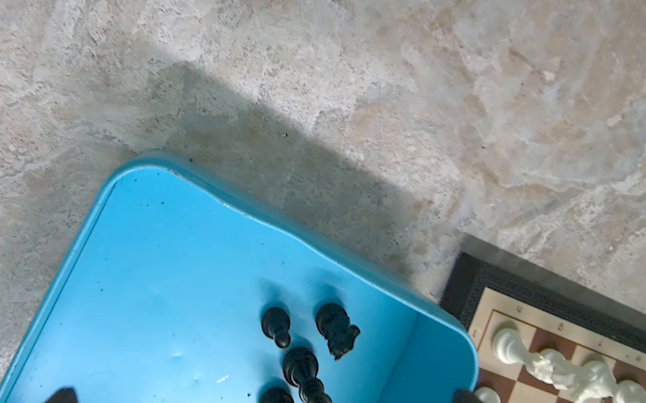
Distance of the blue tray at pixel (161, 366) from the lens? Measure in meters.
0.232 m
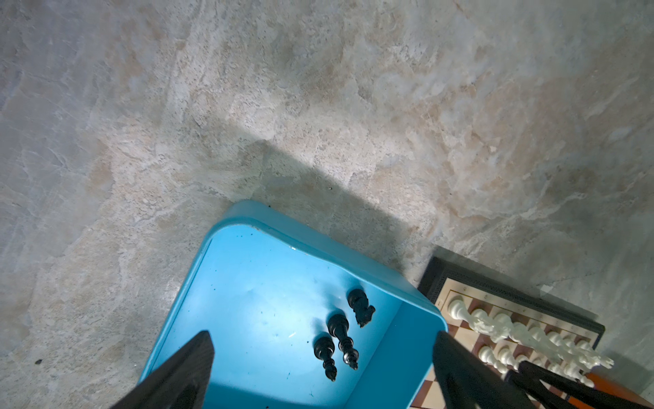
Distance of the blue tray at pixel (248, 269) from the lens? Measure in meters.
0.187 m
